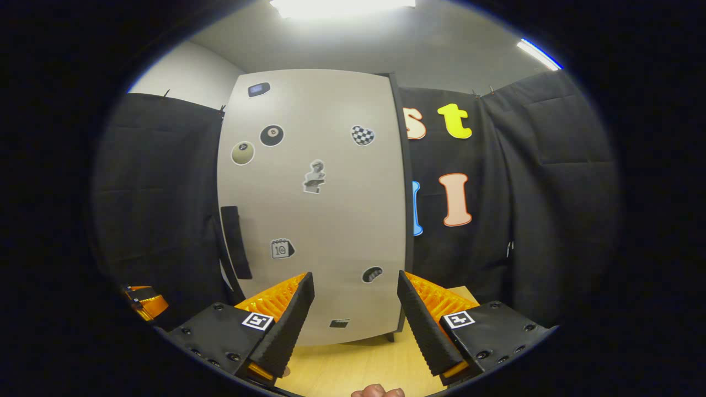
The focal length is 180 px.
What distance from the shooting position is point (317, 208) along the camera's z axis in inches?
11.76

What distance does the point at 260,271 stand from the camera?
0.27m

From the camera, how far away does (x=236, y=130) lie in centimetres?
24.0

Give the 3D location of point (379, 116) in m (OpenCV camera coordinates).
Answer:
(0.051, -0.202, 0.323)

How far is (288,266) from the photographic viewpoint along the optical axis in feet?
0.93

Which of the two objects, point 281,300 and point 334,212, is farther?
point 334,212

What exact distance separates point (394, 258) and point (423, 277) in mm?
680

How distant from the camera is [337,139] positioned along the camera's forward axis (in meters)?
0.30

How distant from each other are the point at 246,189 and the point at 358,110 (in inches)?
10.65

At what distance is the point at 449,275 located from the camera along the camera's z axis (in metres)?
0.83

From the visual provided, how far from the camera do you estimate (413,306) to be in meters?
0.10

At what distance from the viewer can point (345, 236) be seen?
0.32 m

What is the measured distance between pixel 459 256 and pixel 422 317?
37.71 inches

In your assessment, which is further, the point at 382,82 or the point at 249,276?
the point at 382,82

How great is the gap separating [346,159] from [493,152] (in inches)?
37.15

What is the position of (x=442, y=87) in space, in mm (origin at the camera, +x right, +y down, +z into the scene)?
(609, -908, 863)

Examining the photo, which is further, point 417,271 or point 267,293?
point 417,271

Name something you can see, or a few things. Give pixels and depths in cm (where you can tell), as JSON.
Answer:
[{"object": "handle", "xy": [236, 242]}, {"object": "door", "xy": [314, 204], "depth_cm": 29.7}]
